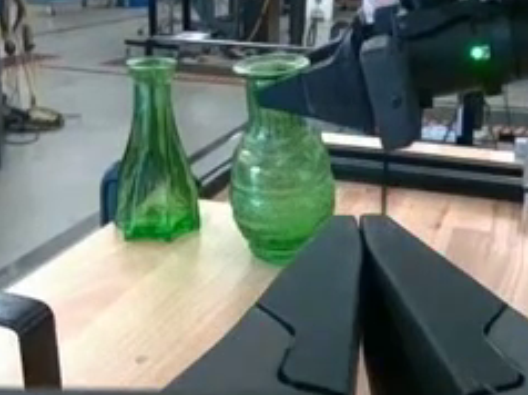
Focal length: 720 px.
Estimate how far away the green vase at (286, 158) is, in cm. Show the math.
Actual span: about 6.3 cm
Opposite edges: (234, 158), (327, 158)
Span in the image = 327 - 234 = 93 px
Depth = focal length * actual span / span in the image = 720 * 6.3 / 93 = 48.8 cm
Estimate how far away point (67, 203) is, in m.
3.10
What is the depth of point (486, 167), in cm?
81.0
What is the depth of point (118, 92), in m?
5.12
